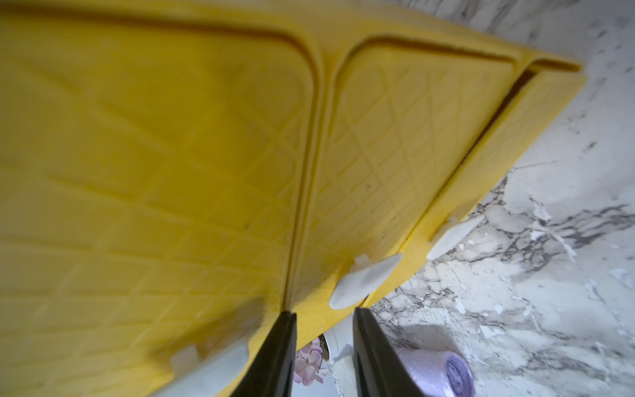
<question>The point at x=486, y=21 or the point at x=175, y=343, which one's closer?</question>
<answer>The point at x=175, y=343</answer>
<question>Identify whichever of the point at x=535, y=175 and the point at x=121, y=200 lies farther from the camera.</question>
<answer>The point at x=535, y=175</answer>
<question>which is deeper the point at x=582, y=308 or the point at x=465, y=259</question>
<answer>The point at x=465, y=259</answer>
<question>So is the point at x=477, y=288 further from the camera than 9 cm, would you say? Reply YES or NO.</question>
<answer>YES</answer>
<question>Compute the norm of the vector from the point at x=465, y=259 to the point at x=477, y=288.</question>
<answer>2.3 cm</answer>
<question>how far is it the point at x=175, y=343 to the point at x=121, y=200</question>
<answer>5.4 cm</answer>
